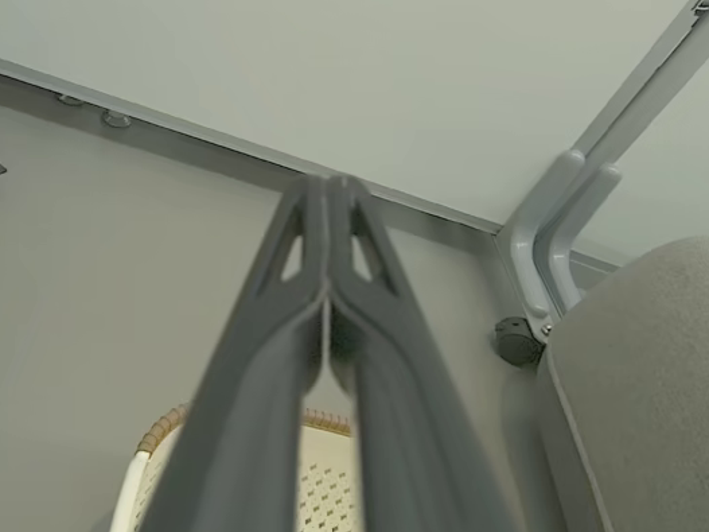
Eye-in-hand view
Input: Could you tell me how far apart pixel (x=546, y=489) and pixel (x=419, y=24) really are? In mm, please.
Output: 542mm
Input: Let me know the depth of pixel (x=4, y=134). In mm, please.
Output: 752mm
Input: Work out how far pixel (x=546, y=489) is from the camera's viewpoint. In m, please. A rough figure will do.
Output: 0.79m
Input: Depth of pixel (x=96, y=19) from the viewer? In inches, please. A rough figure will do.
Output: 27in
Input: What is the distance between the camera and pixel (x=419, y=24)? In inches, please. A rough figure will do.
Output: 29in
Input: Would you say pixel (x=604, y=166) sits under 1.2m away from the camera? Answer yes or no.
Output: Yes
